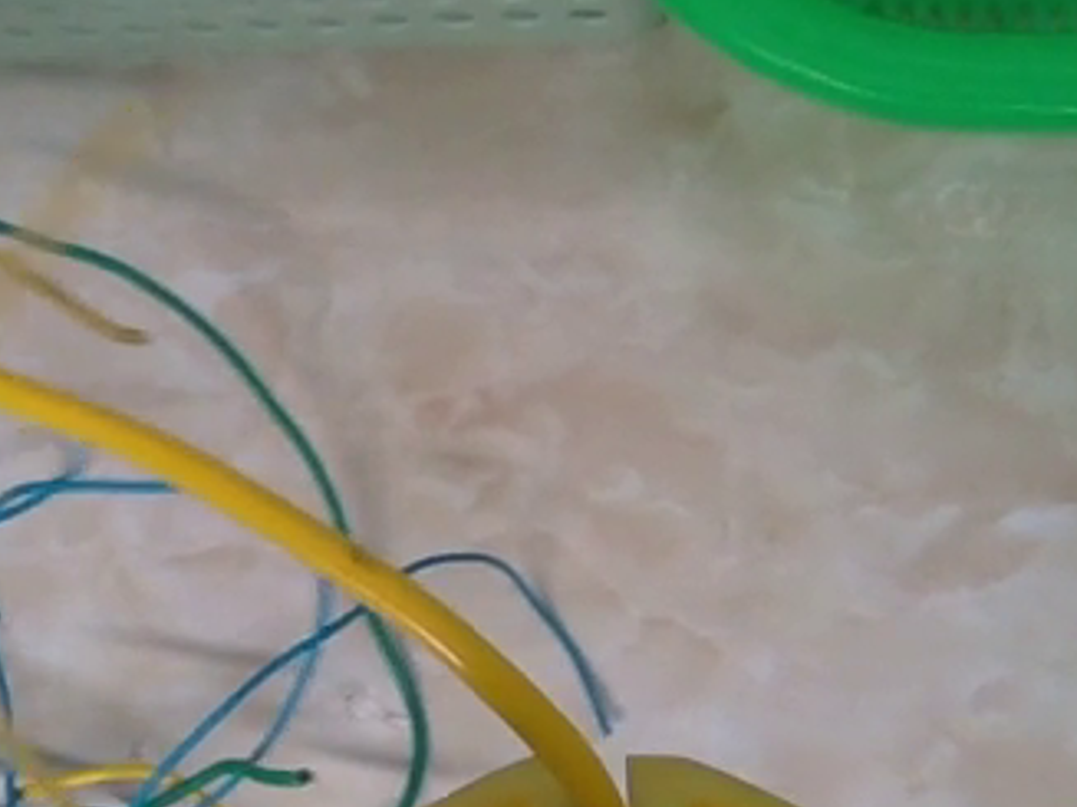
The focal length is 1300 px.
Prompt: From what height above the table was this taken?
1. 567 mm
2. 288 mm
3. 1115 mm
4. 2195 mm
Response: 2. 288 mm

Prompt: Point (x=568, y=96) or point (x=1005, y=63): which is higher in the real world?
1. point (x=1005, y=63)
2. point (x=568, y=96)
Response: 1. point (x=1005, y=63)

